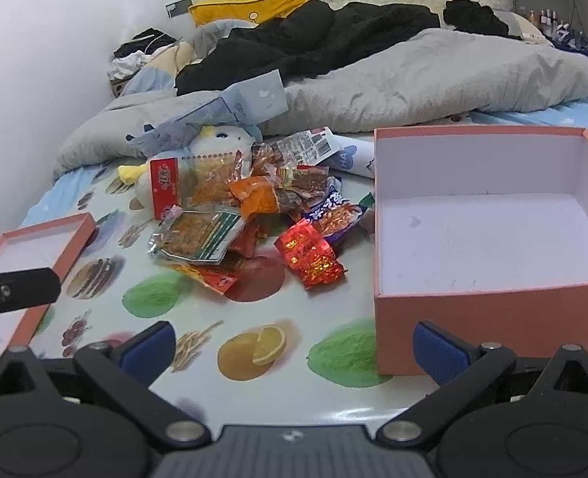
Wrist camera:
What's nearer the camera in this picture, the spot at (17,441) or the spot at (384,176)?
spot at (17,441)
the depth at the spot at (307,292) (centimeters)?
44.7
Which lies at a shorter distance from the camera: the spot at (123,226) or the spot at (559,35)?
spot at (123,226)
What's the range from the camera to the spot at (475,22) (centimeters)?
119.6
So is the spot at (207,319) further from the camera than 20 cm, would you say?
Yes.
